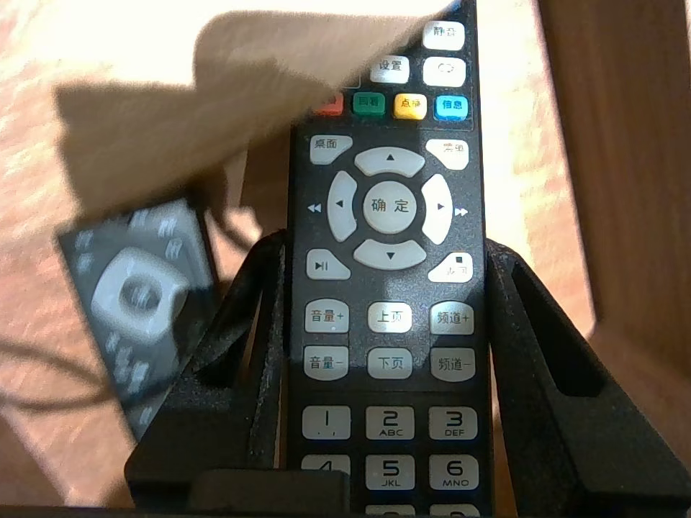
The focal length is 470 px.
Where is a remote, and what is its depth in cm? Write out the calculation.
Pixel: (386, 339)
Opposite edges: (287, 261), (484, 258)
Size in the image = sqrt((484 - 287)^2 + (261 - 258)^2) = 197 px
Real size ≈ 4.0 cm
Distance = focal length * real size / size in the image = 470 * 4.0 / 197 = 9.5 cm
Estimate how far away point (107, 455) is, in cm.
20.5
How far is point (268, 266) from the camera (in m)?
0.091
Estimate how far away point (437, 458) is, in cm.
9.1
